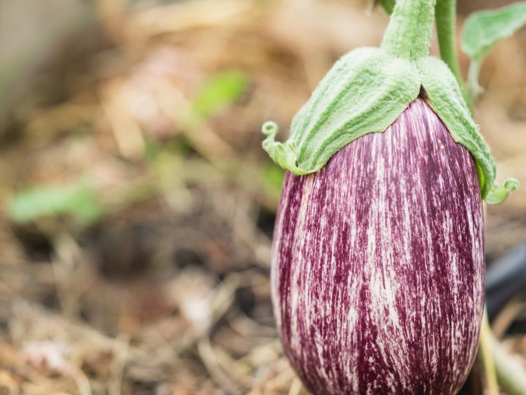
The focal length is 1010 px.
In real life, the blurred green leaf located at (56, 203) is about 6 cm long.
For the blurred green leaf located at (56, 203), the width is 2 cm.
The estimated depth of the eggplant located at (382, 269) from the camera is 37 cm.
